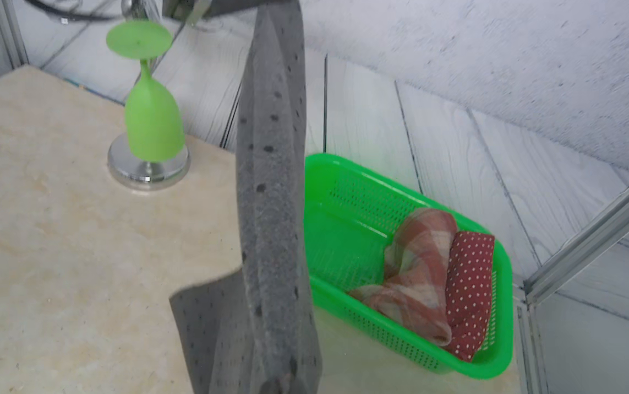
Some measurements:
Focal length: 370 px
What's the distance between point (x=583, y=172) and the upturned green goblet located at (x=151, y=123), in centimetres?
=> 66.0 centimetres
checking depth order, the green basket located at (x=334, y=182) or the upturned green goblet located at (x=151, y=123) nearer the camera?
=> The upturned green goblet
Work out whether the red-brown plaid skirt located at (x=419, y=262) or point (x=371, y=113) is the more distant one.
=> Point (x=371, y=113)
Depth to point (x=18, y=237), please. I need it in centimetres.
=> 50.7 centimetres
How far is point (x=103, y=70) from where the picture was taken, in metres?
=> 0.726 metres
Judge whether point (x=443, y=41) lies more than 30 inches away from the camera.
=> No
